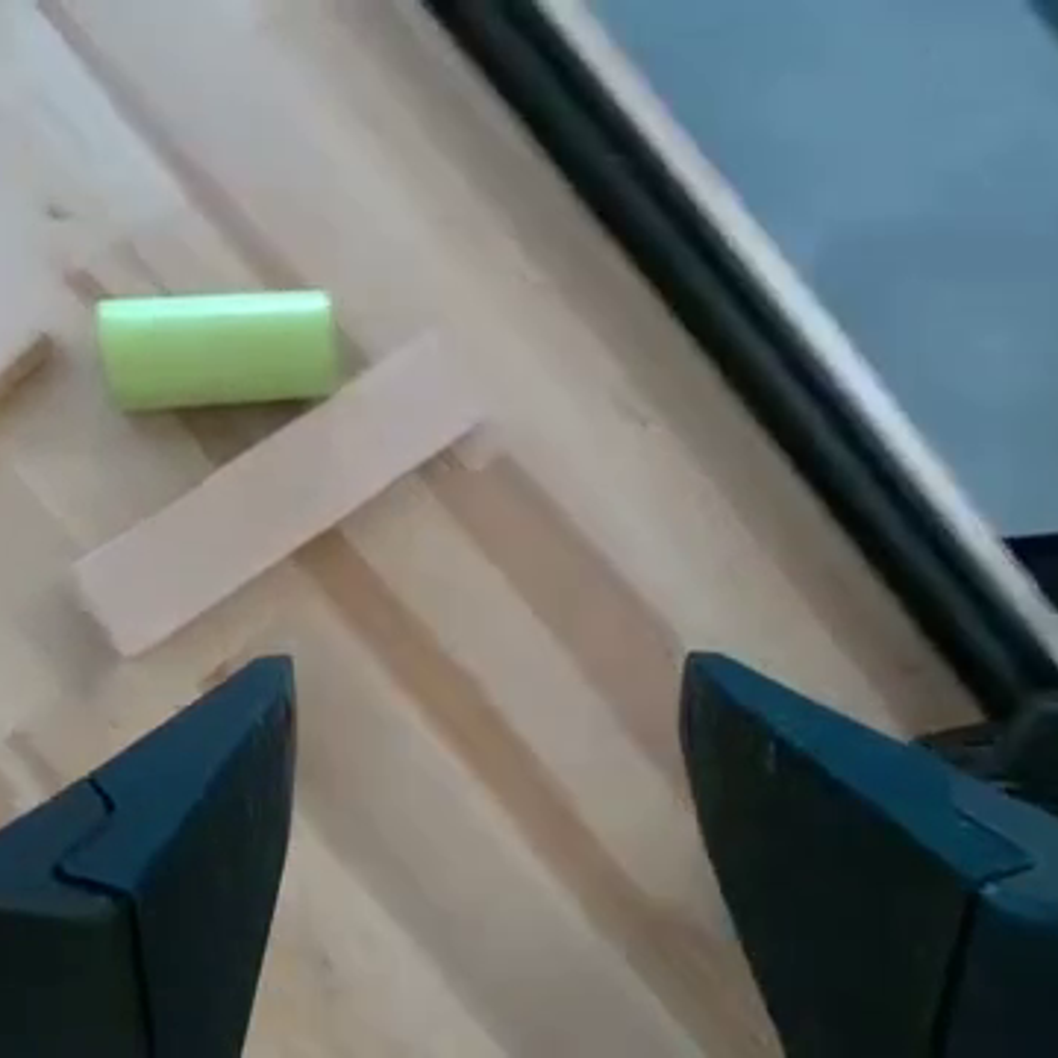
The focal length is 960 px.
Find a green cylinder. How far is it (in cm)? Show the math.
Location: (198, 351)
Edges: (102, 357), (334, 340)
Apparent size = sqrt((334 - 102)**2 + (357 - 340)**2) = 233 px
Actual size ~ 6.0 cm
Depth = focal length * actual size / apparent size = 960 * 6.0 / 233 = 24.7 cm
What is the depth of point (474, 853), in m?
0.277
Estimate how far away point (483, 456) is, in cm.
28.8
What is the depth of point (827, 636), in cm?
30.4
